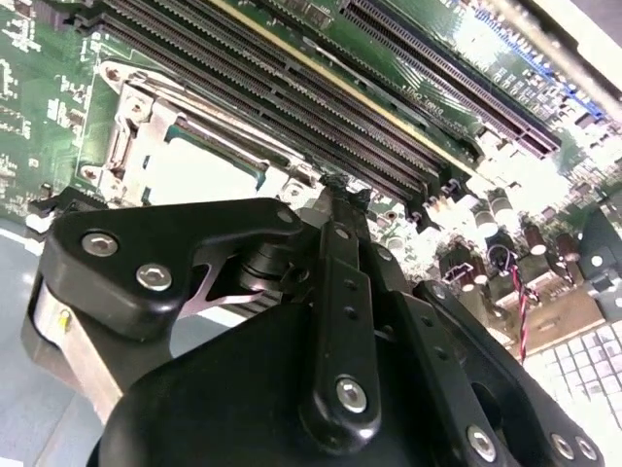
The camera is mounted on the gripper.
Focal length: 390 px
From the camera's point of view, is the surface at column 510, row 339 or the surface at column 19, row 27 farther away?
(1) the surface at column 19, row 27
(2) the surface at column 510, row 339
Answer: 2
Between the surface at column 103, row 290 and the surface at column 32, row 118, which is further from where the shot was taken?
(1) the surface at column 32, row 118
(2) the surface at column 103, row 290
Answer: 1
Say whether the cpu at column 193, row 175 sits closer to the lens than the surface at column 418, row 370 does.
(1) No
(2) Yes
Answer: 1
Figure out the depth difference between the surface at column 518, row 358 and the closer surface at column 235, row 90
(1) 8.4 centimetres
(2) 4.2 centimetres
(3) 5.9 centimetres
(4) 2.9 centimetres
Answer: 2
